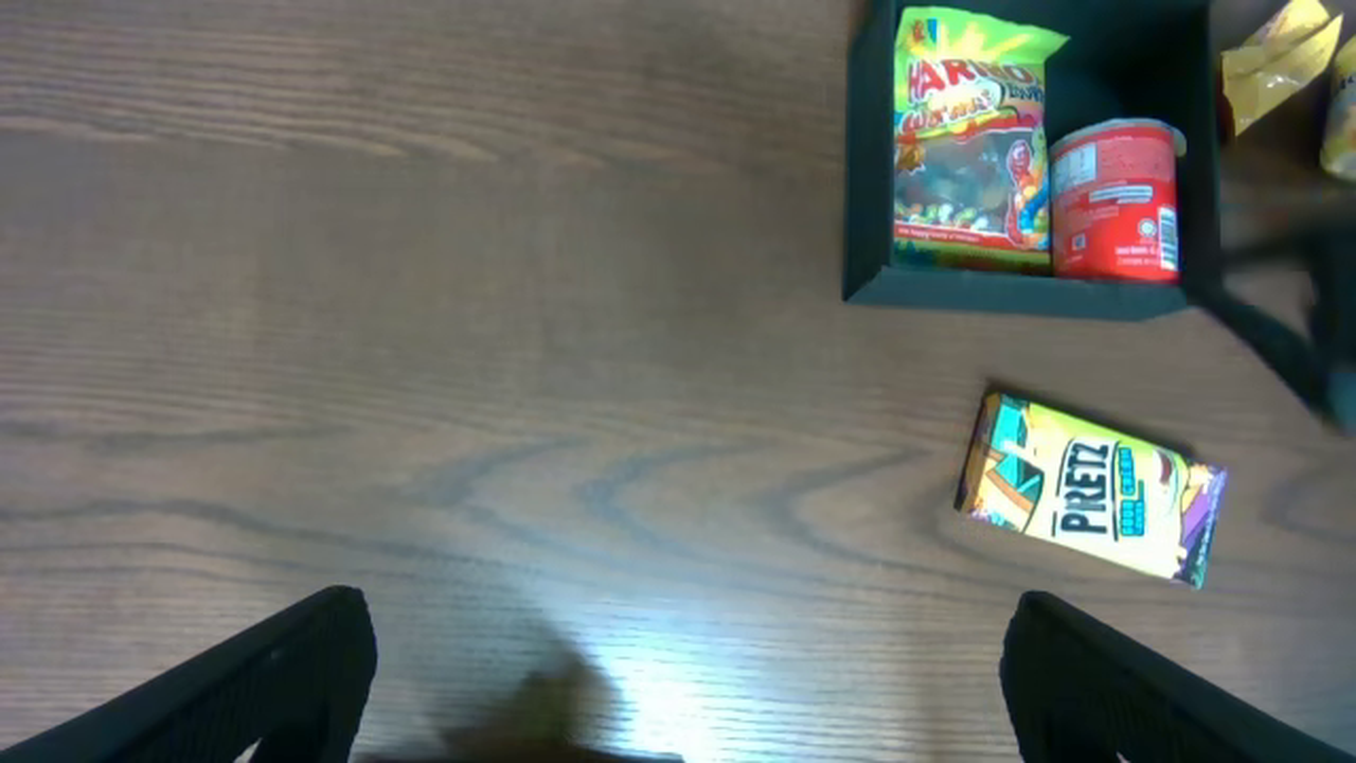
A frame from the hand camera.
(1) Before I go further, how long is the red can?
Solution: 9.5 cm
